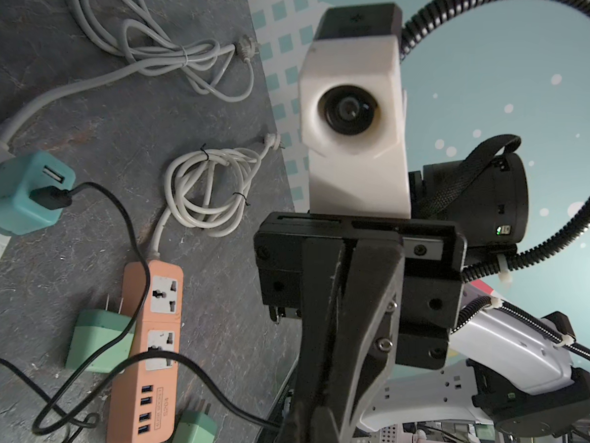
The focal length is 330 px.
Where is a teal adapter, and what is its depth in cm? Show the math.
Position in the image: (21, 194)
Edges: (6, 234), (42, 150)
Size in the image = sqrt((42 - 6)^2 + (234 - 150)^2) = 91 px
Physical size ≈ 5.3 cm
Depth = focal length * physical size / size in the image = 330 * 5.3 / 91 = 19.2 cm
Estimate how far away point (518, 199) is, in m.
0.220
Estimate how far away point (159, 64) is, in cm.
38.2
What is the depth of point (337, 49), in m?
0.114
